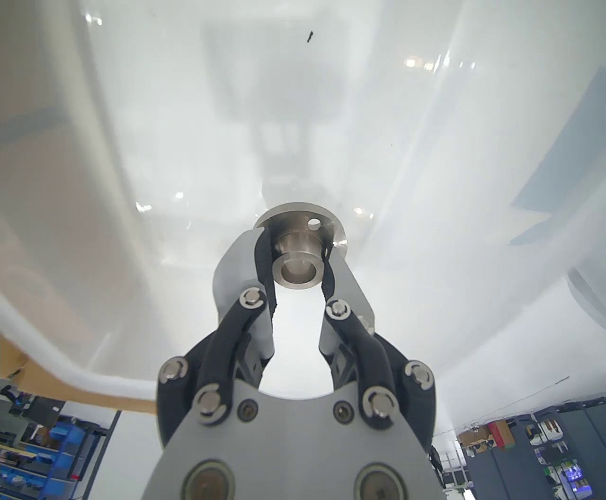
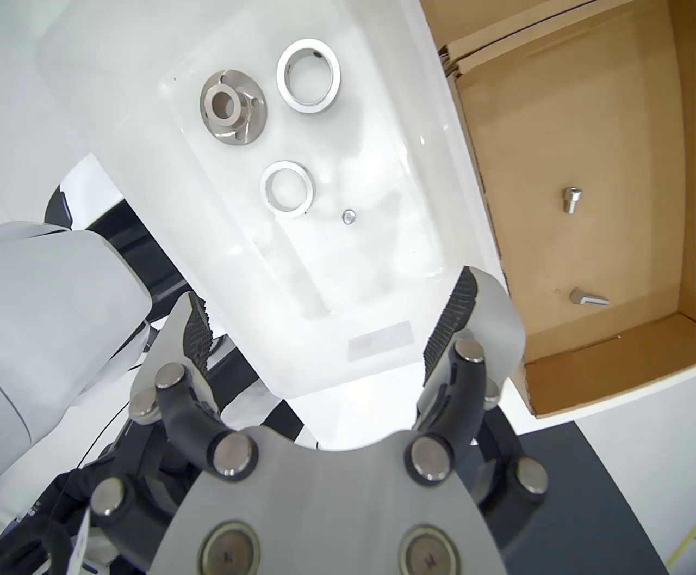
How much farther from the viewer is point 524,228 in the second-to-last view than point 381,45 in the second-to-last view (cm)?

7.5

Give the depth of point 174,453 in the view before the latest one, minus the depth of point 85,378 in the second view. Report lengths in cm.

-22.1

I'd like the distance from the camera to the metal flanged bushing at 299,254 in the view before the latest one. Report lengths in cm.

12.6

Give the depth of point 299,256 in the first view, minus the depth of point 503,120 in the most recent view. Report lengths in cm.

-7.2

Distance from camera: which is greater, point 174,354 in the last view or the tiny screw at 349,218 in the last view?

tiny screw at 349,218 in the last view

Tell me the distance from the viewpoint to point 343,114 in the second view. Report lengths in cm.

21.1

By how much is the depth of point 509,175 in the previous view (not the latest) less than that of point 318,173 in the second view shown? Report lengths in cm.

9.3

